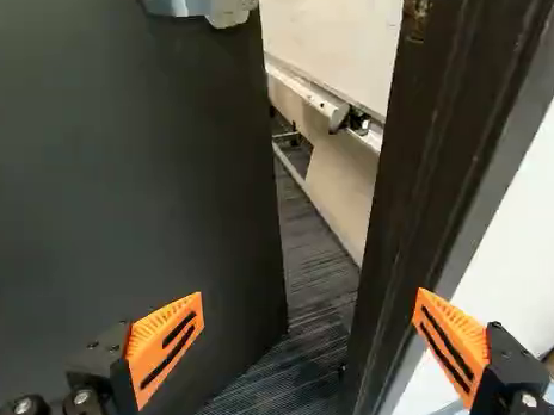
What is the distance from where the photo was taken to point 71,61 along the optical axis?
0.377 metres

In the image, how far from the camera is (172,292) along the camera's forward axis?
24.56 inches

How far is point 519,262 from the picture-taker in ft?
1.127

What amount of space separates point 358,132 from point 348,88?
0.647 ft

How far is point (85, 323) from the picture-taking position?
52.6 cm

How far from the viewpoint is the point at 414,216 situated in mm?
290

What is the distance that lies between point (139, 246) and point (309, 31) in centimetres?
105.2

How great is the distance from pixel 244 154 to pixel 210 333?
489mm

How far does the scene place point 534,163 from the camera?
24.0cm

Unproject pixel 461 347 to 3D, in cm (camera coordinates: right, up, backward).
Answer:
(8.4, -6.4, -11.7)

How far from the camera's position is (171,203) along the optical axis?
21.21 inches

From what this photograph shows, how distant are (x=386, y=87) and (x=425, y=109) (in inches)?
24.16

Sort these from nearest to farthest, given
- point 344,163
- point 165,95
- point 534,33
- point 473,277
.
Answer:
1. point 534,33
2. point 473,277
3. point 165,95
4. point 344,163

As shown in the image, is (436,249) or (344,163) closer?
(436,249)

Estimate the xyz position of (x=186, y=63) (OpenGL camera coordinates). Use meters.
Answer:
(-0.134, 0.215, -0.464)

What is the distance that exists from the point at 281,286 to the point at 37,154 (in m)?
0.680

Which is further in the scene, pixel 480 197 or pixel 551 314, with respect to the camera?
pixel 551 314

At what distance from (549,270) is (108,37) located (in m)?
0.702

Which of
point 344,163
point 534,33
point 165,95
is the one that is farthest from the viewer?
point 344,163

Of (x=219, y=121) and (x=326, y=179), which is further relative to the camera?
(x=326, y=179)

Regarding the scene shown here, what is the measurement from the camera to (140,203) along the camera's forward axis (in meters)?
0.501

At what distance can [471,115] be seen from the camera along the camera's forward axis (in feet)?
0.691

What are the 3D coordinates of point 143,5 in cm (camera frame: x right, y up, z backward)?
(-16.9, 25.8, -40.3)
